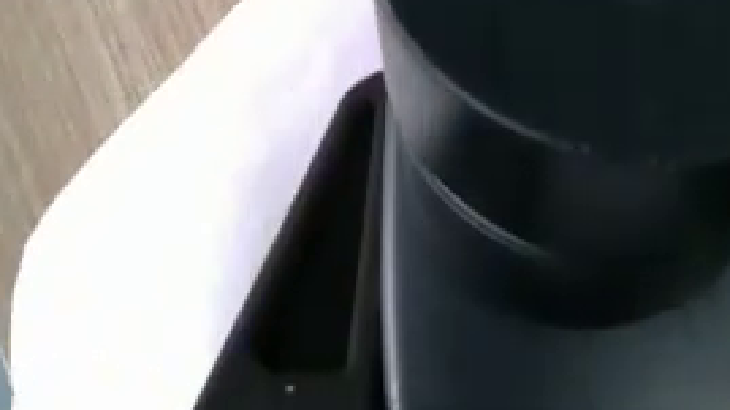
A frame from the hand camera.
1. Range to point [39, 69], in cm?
It's 35.5 cm away.
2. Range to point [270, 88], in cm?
It's 24.8 cm away.
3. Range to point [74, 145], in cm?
It's 34.4 cm away.
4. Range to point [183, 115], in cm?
It's 25.3 cm away.
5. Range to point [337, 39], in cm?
It's 25.2 cm away.
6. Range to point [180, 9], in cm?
It's 35.3 cm away.
